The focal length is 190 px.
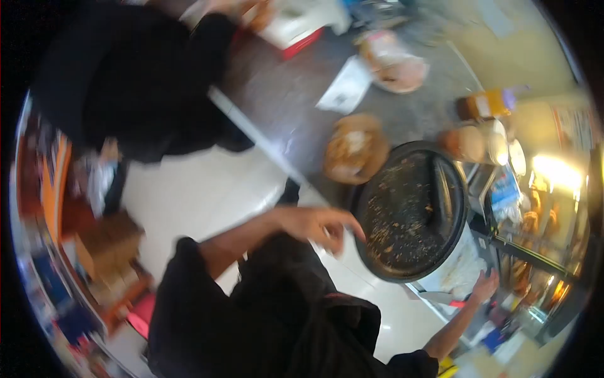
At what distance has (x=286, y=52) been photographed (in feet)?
1.318

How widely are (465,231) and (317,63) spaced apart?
2.514 ft

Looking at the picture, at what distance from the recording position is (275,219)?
0.286 metres

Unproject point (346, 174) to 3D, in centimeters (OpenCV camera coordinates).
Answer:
(8.4, -3.7, 41.3)

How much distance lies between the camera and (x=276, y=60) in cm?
40.6

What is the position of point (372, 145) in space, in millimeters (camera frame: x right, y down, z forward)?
(145, -103, 406)

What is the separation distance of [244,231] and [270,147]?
0.227 metres

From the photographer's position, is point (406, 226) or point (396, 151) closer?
point (396, 151)

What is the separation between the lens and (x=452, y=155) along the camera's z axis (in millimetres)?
405

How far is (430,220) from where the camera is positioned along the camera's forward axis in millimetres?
454

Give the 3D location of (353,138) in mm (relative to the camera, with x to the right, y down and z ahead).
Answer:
(100, -116, 401)

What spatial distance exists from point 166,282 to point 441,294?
2.998ft

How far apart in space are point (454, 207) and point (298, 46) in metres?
0.628

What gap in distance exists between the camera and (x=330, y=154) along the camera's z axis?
0.406 metres

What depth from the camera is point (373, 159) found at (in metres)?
0.409

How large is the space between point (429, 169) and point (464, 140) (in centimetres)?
12.9

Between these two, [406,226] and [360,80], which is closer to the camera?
[360,80]

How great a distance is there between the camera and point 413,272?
1.520 ft

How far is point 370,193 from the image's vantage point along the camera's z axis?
0.412m

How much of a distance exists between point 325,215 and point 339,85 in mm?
315
